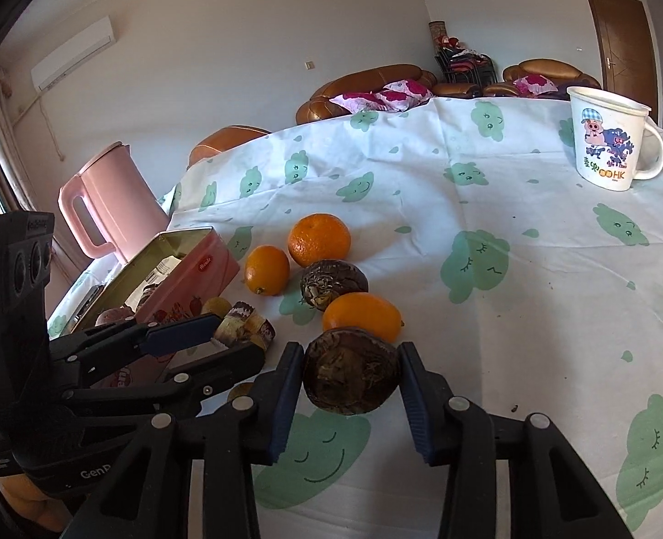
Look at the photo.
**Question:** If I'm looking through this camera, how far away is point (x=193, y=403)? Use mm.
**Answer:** 97mm

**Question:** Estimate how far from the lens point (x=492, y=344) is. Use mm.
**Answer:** 120mm

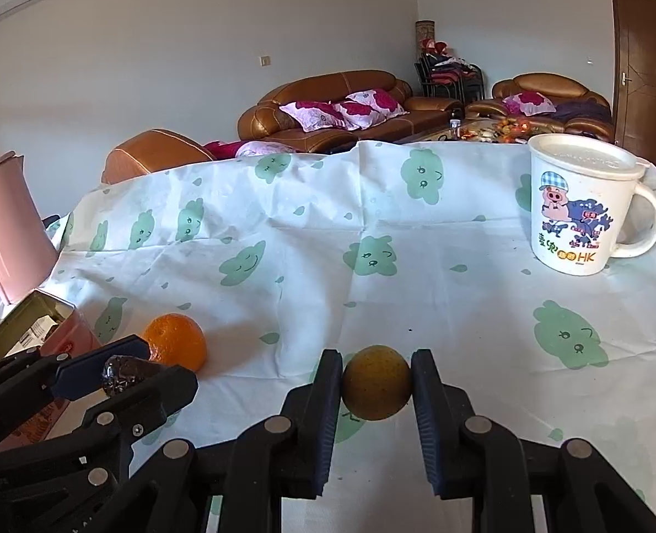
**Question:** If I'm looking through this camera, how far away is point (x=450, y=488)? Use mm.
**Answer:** 60mm

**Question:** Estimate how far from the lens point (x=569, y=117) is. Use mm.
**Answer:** 2389mm

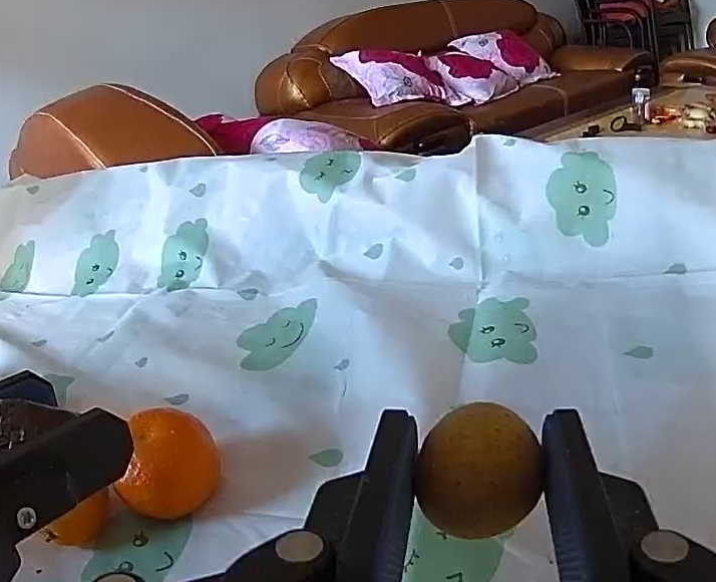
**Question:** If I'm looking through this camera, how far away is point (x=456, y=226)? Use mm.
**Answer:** 381mm

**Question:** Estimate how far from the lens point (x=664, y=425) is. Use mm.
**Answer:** 225mm

